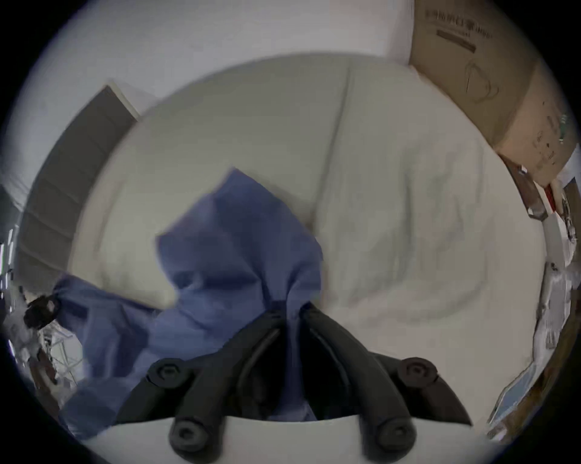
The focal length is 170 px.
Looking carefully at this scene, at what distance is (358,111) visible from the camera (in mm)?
211

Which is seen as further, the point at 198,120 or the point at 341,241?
the point at 198,120

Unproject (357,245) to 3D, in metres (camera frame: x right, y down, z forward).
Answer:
(0.058, 0.012, 0.140)

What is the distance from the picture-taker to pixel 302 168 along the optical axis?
179mm

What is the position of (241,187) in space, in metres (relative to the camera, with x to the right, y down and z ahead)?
(-0.050, -0.046, 0.166)

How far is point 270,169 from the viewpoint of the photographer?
18.5cm

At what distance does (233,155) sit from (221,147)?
0.035 metres

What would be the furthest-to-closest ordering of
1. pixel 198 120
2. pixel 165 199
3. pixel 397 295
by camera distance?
pixel 198 120 > pixel 165 199 > pixel 397 295

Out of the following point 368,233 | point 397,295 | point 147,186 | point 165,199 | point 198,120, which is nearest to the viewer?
point 397,295

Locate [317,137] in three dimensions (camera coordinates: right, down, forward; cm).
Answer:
(3.5, -12.0, 19.5)

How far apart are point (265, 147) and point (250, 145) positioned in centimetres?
2.6

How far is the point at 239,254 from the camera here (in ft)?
0.498

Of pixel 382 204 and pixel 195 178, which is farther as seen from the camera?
pixel 195 178

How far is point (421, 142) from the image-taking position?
17.4 centimetres

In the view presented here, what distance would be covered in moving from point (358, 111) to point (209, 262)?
29.1 centimetres

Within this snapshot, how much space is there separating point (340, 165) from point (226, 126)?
208 millimetres

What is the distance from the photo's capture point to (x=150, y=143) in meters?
0.312

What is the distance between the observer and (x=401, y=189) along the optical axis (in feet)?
0.499

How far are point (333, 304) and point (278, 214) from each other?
0.299 feet

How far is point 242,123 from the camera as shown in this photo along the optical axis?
0.777 ft

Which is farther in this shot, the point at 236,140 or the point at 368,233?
the point at 236,140

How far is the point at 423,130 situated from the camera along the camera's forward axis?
0.183 m

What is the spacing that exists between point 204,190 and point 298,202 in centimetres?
12.0
